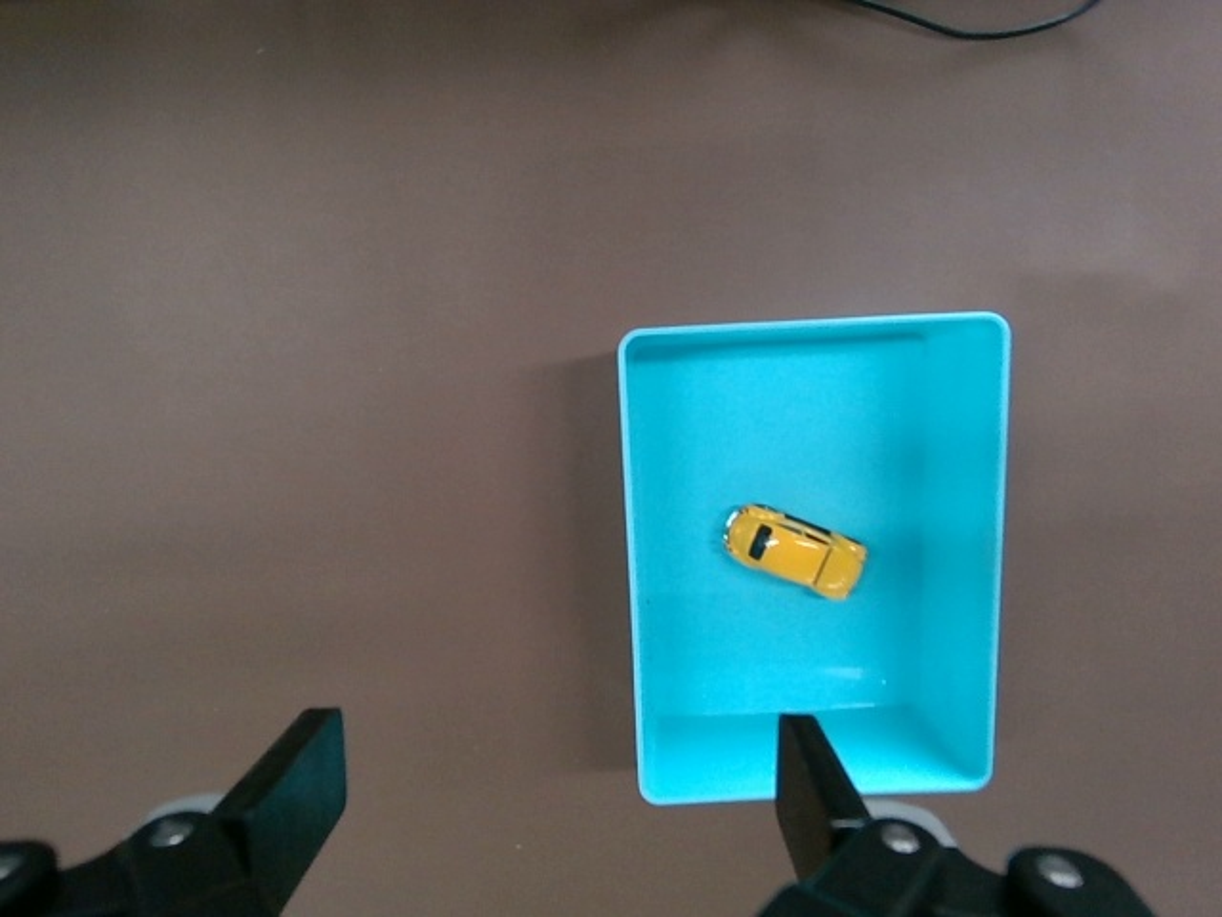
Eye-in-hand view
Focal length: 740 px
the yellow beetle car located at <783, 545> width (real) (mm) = 44
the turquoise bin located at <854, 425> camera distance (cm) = 56
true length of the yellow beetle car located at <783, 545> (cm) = 11
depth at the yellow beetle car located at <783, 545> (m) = 0.53
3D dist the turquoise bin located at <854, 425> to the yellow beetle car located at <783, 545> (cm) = 11
